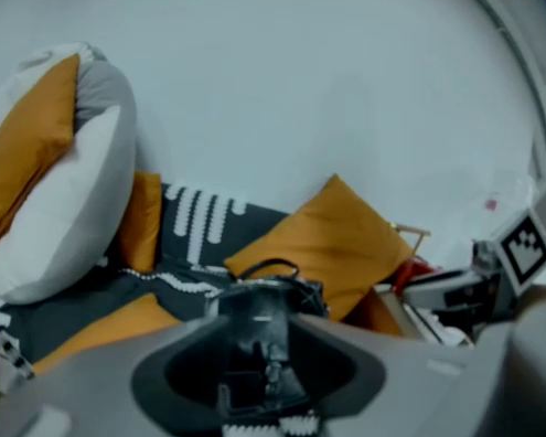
How much distance separates the camera from the point at (377, 117), in centimeters?
Answer: Its depth is about 54.4 cm.
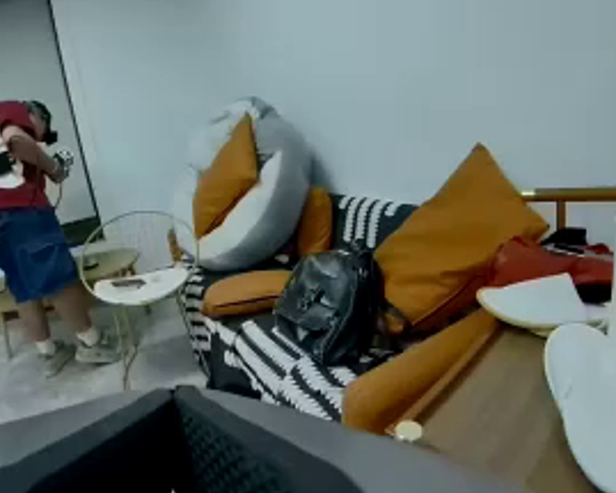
How much distance separates the camera from the point at (12, 76), in centimeters?
Answer: Its depth is about 179.6 cm.
